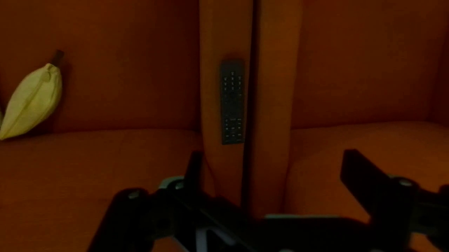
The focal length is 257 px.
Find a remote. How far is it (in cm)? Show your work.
Location: (233, 102)
Edge pixels: (232, 59), (232, 144)
Span in the image = 144 − 59 = 85 px
True span ≈ 17.5 cm
Distance from the camera = focal length × true span / span in the image = 257 × 17.5 / 85 = 52.9 cm
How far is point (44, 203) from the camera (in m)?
0.461
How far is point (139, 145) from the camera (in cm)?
60.3
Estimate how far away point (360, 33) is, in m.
0.706
